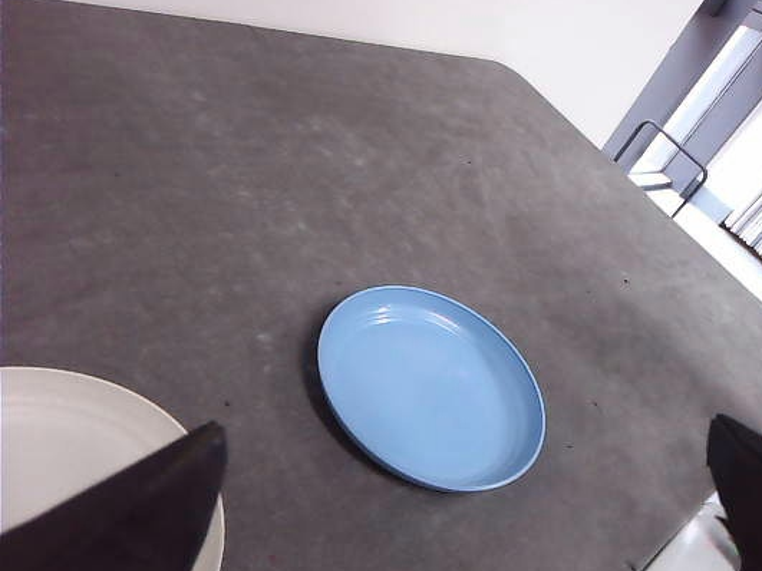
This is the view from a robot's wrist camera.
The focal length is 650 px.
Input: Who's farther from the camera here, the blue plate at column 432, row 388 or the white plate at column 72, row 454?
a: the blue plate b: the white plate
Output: a: the blue plate
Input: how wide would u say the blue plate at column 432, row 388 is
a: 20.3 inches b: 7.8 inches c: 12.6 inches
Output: b: 7.8 inches
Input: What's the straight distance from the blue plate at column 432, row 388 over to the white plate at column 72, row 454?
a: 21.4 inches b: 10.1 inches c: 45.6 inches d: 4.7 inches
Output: b: 10.1 inches
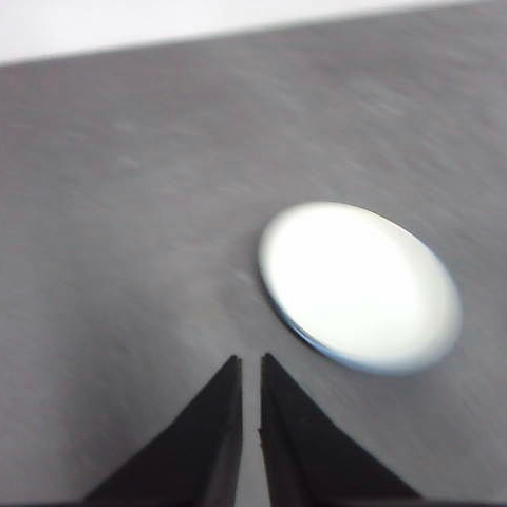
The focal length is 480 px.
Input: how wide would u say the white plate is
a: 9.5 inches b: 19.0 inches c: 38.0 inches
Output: a: 9.5 inches
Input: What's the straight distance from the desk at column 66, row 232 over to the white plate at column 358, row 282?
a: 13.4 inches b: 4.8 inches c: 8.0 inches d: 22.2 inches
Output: a: 13.4 inches
